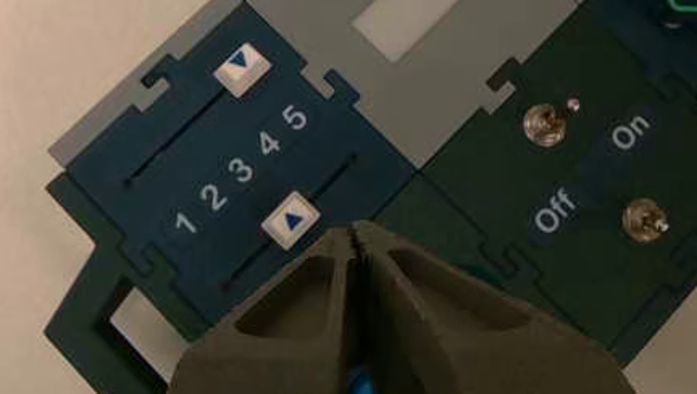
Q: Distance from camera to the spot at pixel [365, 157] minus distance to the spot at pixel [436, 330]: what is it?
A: 7.4 inches
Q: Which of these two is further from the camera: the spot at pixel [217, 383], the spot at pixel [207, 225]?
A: the spot at pixel [207, 225]
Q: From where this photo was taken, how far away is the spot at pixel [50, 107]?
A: 14.0 inches
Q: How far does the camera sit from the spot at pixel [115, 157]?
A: 10.6 inches
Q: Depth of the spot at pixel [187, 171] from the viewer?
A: 10.7 inches
